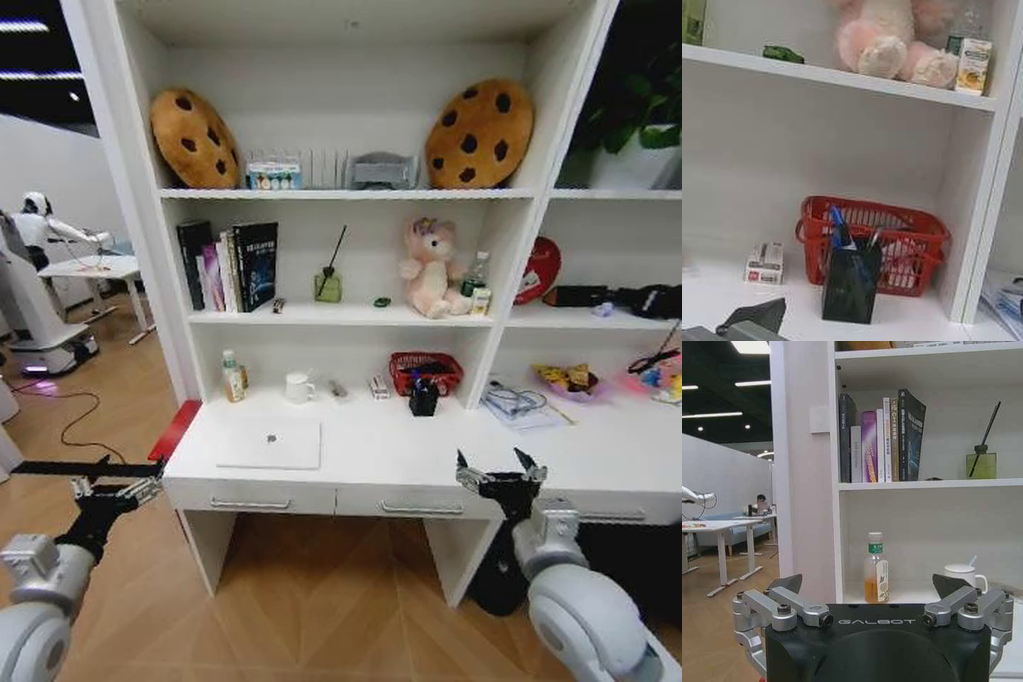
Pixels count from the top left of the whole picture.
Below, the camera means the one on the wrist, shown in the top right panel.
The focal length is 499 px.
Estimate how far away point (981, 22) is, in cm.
72.1
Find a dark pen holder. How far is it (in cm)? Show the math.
Pixel: (853, 283)
Endpoints: (844, 320), (858, 239)
Apparent span = sqrt((858 - 844)^2 + (320 - 239)^2) = 82 px
Physical span: about 11.3 cm
Depth = focal length * physical span / apparent span = 499 * 11.3 / 82 = 68.8 cm
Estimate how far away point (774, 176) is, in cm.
86.2
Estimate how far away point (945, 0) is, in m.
0.744
